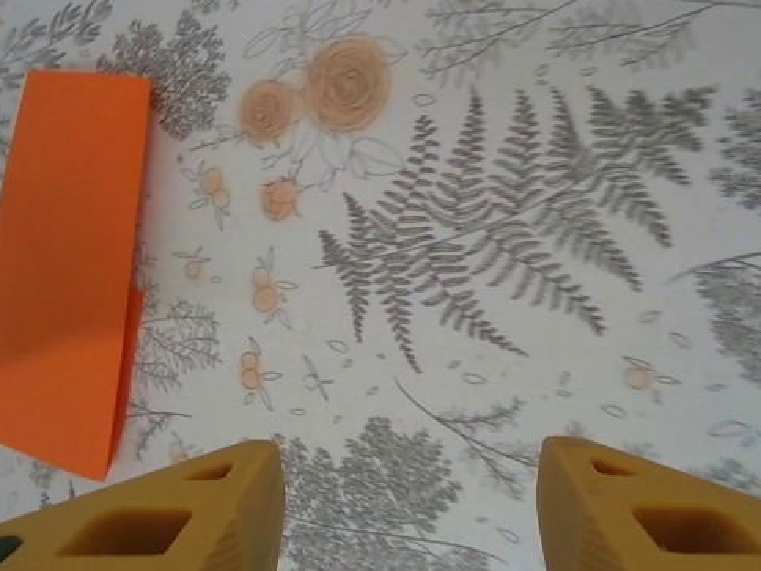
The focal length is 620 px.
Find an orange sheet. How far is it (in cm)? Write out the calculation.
Location: (57, 323)
Opposite edges: (36, 456), (97, 74)
Size in the image = sqrt((97 - 36)**2 + (456 - 74)**2) = 387 px
True size ~ 19.6 cm
Depth = focal length * true size / size in the image = 620 * 19.6 / 387 = 31.4 cm
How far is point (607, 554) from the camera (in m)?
0.06
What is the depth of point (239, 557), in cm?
7.3
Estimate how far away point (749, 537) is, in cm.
6.5
